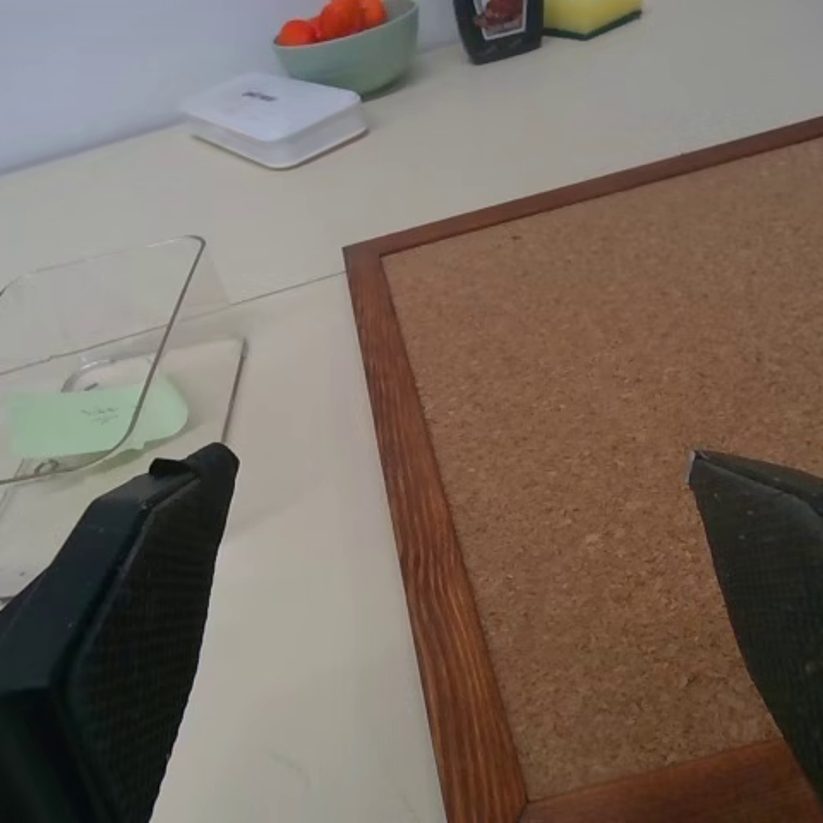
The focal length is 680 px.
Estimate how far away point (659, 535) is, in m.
0.184
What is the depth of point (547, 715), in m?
0.155
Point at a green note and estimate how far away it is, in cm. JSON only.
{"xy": [54, 424], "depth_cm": 28.8}
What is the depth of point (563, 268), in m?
0.294
